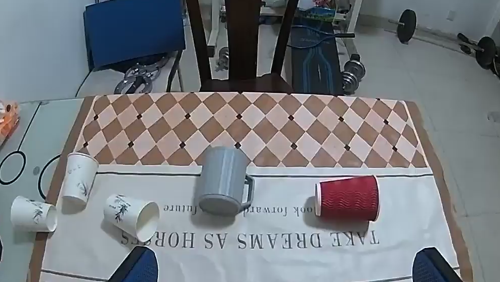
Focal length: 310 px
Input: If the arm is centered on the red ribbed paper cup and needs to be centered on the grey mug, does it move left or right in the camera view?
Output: Left
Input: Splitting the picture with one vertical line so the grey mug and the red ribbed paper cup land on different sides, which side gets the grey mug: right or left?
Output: Left
